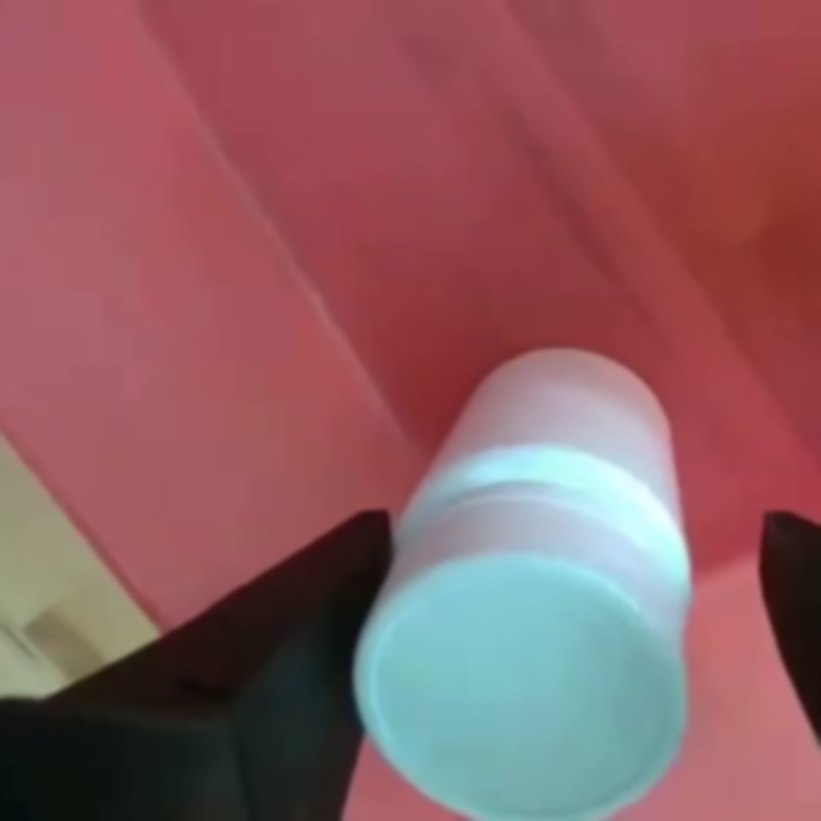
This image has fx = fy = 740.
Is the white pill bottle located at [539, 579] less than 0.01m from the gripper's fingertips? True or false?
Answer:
False.
